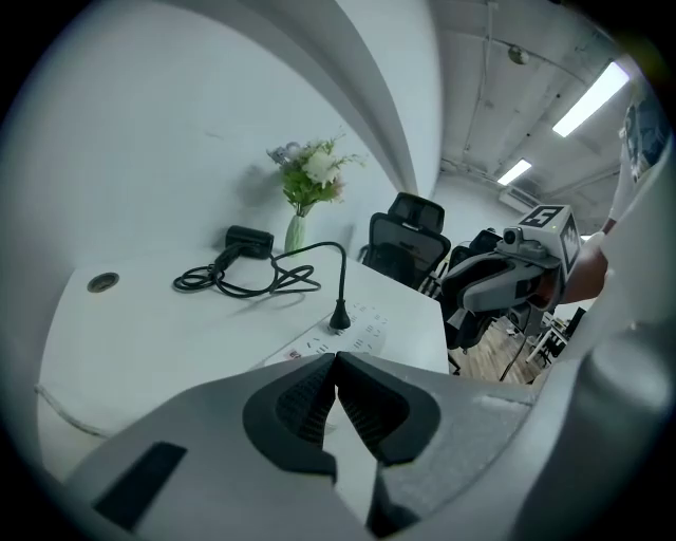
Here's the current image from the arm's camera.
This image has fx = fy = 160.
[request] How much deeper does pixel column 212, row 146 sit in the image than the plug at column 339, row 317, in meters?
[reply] 0.068
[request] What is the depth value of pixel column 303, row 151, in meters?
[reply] 0.339
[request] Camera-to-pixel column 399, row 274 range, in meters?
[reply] 1.064
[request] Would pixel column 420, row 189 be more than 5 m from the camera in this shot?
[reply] No.
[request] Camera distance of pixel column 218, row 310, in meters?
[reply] 0.208
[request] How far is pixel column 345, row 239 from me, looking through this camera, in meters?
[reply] 1.082
